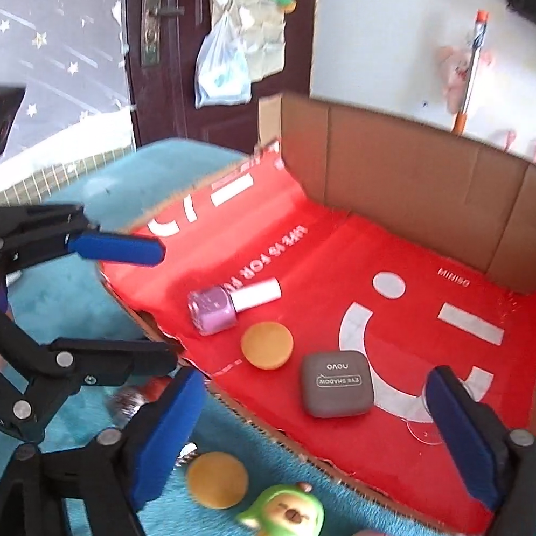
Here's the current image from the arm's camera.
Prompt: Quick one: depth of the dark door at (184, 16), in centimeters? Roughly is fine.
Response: 68 cm

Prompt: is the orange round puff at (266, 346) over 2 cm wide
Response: yes

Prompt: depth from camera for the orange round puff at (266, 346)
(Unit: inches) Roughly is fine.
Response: 9 in

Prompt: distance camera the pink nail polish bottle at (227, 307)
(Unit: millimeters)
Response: 253 mm

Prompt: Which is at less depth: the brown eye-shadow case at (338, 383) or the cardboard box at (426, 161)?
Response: the brown eye-shadow case

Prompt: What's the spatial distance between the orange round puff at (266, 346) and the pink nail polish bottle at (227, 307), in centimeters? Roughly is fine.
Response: 5 cm

